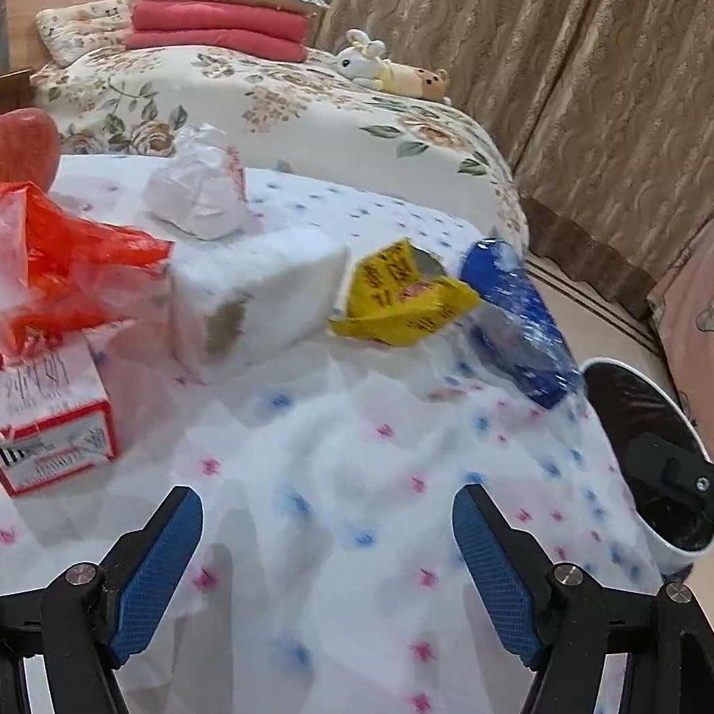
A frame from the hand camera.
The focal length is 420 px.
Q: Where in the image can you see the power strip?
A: The camera can't see the power strip from here.
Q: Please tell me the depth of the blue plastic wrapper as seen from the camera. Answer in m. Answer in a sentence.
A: The blue plastic wrapper sits about 0.201 meters away.
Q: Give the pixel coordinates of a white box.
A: (256, 302)
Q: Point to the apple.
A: (1, 145)
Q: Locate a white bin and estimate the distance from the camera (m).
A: (625, 401), 0.343 meters
